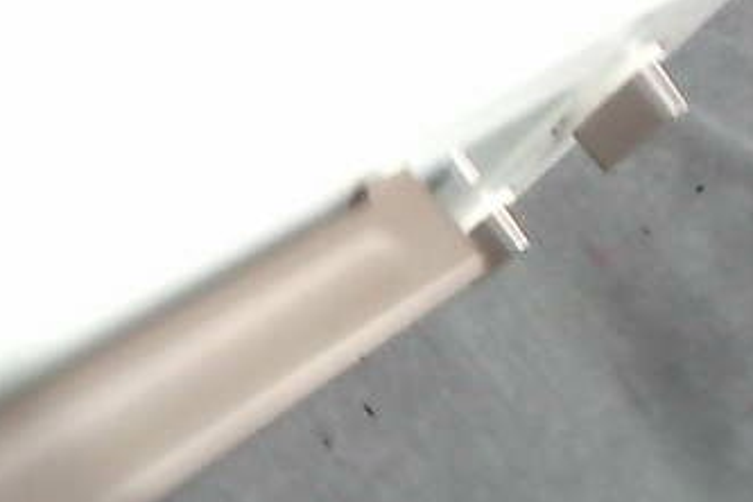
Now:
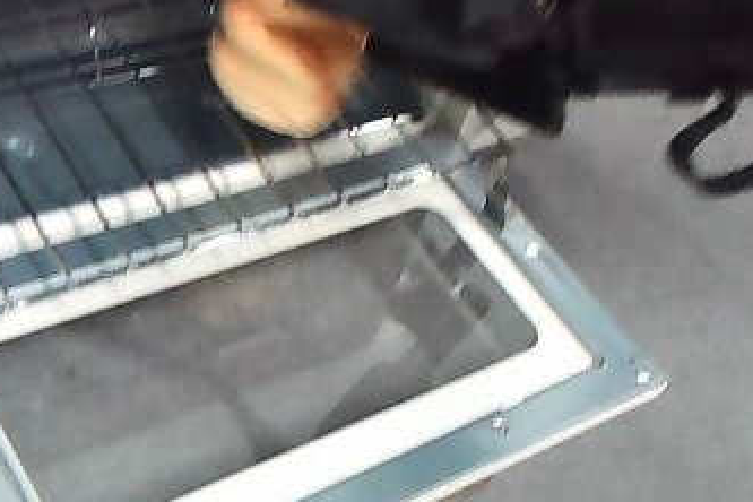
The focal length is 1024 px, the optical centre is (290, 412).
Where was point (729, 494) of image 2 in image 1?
out of view
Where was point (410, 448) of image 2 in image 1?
out of view
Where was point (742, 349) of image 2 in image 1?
out of view
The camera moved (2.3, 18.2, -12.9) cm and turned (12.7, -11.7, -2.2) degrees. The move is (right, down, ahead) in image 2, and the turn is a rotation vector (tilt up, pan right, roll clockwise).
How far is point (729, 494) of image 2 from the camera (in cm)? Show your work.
Same point in image 1: out of view, so can't triangulate
Estimated depth ≈ 46.6 cm
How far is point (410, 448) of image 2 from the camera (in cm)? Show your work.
Same point in image 1: out of view, so can't triangulate
Estimated depth ≈ 39.3 cm
